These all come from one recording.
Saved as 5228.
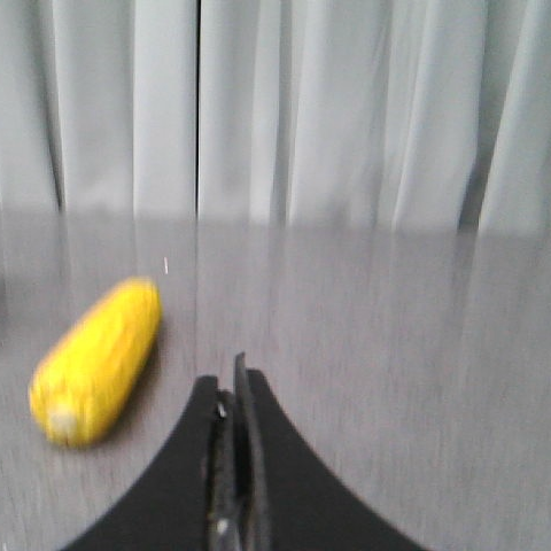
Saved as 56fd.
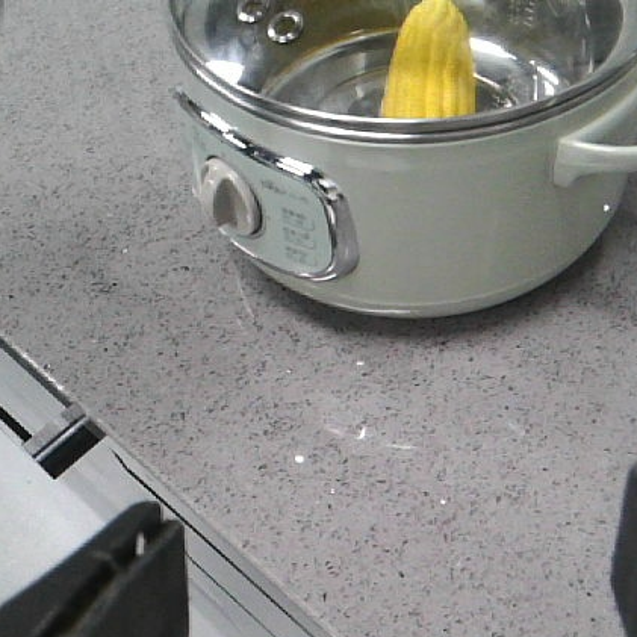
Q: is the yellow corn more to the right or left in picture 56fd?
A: Right
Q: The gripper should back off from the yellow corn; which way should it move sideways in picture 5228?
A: Right
